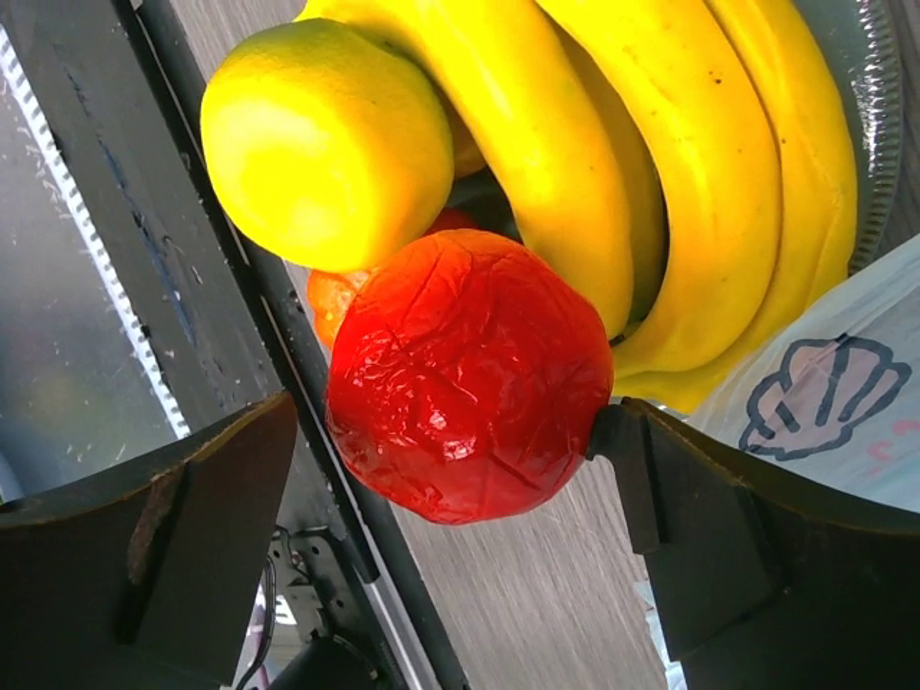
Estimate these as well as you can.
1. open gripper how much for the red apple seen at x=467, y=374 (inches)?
The red apple seen at x=467, y=374: about 3 inches.
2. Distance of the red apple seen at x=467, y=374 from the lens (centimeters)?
13 centimeters, roughly.
